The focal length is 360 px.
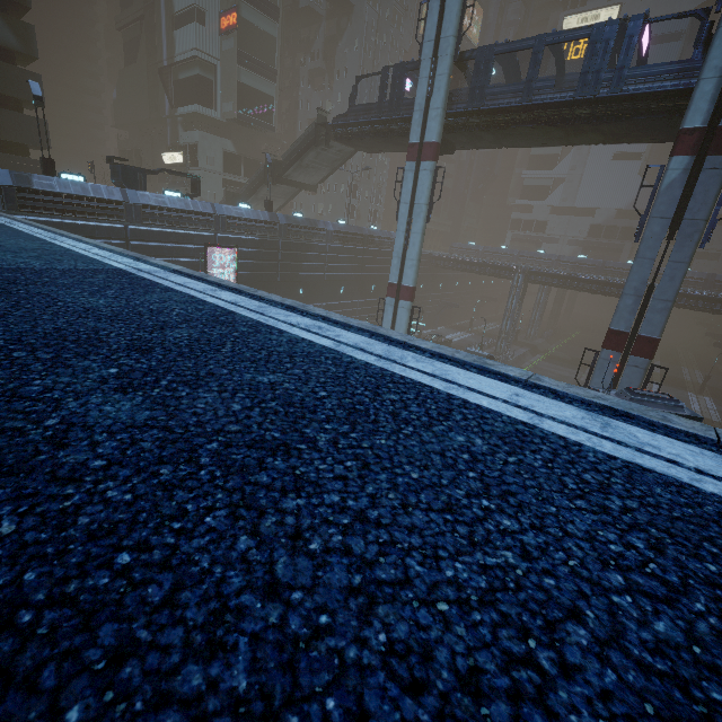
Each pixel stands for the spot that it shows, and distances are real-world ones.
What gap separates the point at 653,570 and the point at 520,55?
10215 centimetres

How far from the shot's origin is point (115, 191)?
22.3 meters

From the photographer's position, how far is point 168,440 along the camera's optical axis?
1690 millimetres

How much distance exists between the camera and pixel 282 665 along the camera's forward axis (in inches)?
34.8

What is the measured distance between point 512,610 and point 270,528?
2.68 ft

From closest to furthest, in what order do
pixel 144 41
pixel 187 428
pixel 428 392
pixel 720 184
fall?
pixel 187 428 → pixel 428 392 → pixel 720 184 → pixel 144 41

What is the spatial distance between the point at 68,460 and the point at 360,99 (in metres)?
63.3

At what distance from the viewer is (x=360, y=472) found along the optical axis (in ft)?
5.39

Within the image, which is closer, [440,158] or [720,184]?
[720,184]

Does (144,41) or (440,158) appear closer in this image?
(144,41)

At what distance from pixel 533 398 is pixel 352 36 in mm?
65016

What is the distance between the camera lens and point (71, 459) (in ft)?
4.87

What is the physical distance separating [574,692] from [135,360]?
279 centimetres

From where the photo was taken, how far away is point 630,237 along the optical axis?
6956 centimetres

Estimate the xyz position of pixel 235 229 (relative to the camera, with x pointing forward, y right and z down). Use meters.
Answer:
(28.81, -10.04, -10.49)

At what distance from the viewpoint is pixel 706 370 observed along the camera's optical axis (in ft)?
185

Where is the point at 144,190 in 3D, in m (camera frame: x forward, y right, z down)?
(25.08, -15.01, -11.87)

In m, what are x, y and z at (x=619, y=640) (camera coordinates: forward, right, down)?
(1.05, 0.75, 0.81)

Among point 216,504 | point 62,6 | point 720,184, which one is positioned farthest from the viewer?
point 62,6

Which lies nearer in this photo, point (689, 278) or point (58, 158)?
point (689, 278)

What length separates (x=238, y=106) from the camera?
4206cm

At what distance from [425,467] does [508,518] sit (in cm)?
41

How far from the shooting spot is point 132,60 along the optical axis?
49094mm
